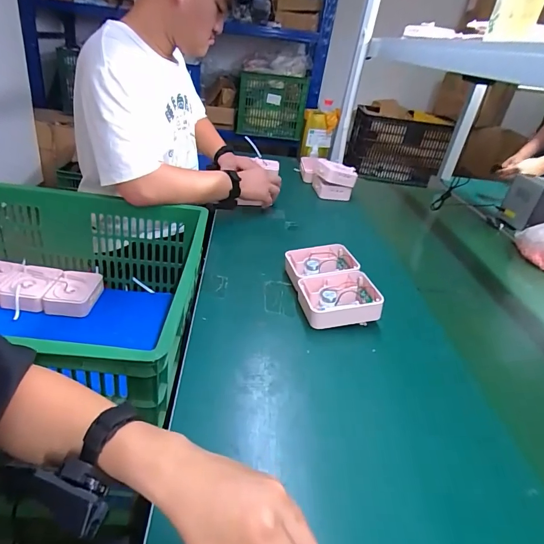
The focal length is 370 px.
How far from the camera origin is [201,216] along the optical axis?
818 mm

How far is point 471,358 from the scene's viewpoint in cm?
64.3

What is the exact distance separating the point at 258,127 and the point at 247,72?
361 mm

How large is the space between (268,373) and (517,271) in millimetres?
825

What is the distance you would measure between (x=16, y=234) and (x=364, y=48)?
48.30 inches

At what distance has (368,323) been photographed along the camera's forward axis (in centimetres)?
67.5

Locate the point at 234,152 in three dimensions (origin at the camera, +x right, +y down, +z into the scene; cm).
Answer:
(-11.9, -37.5, 112.6)

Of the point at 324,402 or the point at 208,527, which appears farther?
the point at 324,402

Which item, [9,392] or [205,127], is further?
[205,127]

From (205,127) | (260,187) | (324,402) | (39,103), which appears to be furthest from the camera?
(39,103)

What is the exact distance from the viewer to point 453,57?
2.395 feet

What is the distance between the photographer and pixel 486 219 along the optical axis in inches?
48.39

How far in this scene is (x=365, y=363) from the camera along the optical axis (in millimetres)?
605

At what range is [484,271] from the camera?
110.3 centimetres

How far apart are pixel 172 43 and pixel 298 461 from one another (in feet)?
3.073

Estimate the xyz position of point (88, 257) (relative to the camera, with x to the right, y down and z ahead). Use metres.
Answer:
(-0.453, -0.037, 0.878)

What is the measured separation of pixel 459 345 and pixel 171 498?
1.783ft

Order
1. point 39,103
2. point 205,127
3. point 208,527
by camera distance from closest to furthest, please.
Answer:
point 208,527 → point 205,127 → point 39,103

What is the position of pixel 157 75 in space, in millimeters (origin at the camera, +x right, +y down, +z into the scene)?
(-266, -455, 807)

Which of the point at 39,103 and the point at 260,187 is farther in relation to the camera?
the point at 39,103

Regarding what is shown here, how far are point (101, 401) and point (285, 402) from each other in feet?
0.802

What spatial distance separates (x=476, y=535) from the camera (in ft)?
1.437

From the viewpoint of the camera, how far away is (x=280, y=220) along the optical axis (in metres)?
0.986
